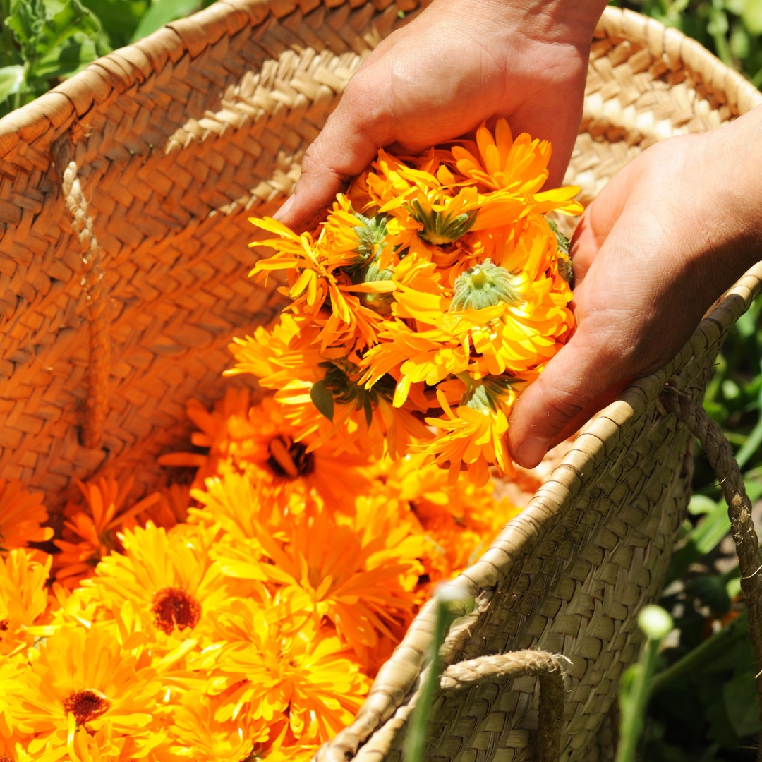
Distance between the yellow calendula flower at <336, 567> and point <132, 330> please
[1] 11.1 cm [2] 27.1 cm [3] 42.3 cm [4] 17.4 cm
[4]

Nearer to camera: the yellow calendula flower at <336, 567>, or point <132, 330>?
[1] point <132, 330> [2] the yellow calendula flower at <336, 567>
[2]

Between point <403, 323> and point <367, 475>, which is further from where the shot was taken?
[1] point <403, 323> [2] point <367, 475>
[2]

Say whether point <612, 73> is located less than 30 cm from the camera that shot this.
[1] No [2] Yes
[1]

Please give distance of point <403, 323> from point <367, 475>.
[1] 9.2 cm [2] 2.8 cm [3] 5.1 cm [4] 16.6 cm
[4]

